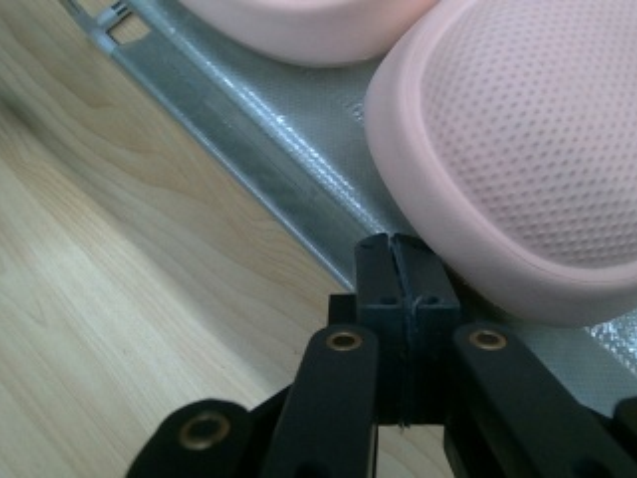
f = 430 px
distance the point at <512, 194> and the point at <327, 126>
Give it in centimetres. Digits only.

5.8

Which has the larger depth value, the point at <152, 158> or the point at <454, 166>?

point at <152, 158>

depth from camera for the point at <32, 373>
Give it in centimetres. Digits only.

30.1

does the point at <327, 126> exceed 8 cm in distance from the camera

yes

